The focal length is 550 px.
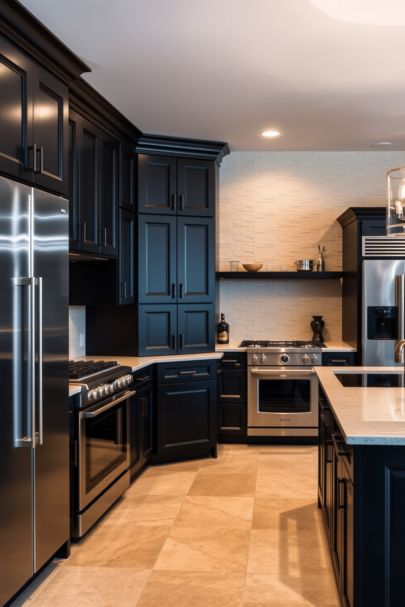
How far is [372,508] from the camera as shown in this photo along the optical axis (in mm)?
1969

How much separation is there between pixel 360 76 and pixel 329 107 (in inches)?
24.2

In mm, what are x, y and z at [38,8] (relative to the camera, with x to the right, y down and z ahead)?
(-770, -1392, 2580)

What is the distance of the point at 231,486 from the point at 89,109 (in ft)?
9.45

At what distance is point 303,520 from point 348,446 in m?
1.59

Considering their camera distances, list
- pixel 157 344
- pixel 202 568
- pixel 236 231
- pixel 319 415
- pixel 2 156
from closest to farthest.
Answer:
pixel 2 156 → pixel 202 568 → pixel 319 415 → pixel 157 344 → pixel 236 231

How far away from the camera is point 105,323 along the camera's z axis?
4.73 meters

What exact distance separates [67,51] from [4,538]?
90.4 inches

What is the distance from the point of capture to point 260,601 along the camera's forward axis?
2521 mm

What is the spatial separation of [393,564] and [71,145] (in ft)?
9.29

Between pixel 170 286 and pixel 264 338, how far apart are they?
1375 mm

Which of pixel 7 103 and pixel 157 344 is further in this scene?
pixel 157 344

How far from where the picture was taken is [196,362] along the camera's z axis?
4.71 metres

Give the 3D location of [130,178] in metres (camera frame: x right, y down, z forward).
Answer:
(-0.61, -1.04, 4.57)

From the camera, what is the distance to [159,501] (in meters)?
3.80

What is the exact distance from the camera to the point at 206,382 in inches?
187

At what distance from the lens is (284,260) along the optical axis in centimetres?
566

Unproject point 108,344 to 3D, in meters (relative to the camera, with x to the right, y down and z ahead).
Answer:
(-0.81, 0.35, 4.73)

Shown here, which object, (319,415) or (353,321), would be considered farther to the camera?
(353,321)

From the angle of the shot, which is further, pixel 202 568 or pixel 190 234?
pixel 190 234

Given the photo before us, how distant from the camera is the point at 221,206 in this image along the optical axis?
5680mm

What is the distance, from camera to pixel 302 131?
4.75 metres

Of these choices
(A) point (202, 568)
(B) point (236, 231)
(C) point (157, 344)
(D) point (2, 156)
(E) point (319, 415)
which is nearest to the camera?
(D) point (2, 156)
